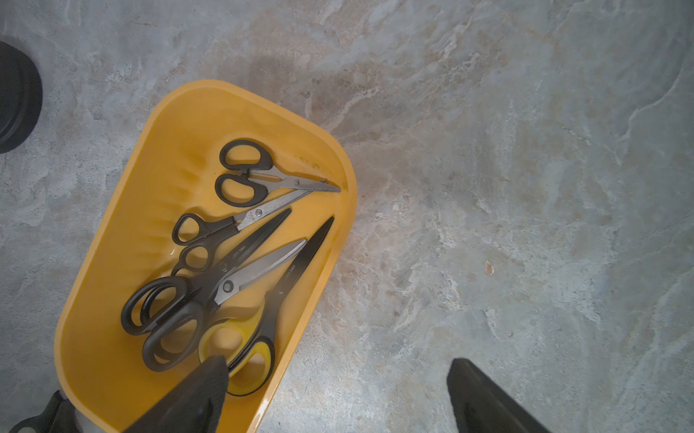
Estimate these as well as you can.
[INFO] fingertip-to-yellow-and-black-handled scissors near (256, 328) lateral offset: left by 8 centimeters
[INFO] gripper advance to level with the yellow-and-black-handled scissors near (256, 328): 10 centimeters
